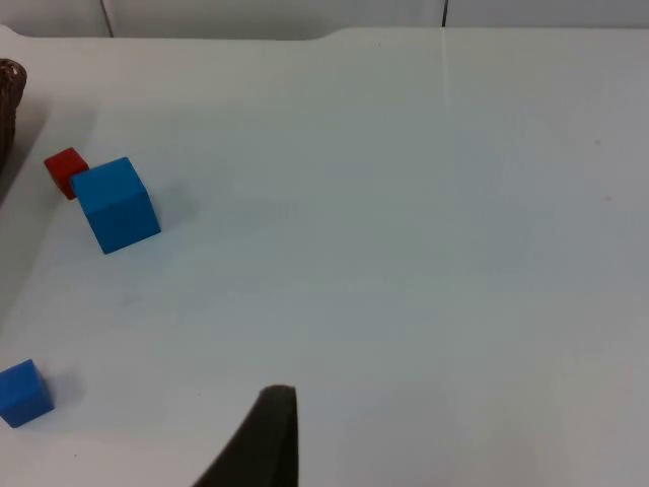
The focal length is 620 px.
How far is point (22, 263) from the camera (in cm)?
50.9
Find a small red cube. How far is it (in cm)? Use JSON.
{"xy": [64, 164], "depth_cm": 54.3}
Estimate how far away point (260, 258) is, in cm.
50.5
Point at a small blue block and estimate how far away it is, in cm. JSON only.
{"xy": [112, 193], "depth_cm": 48.5}
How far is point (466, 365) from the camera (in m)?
0.435
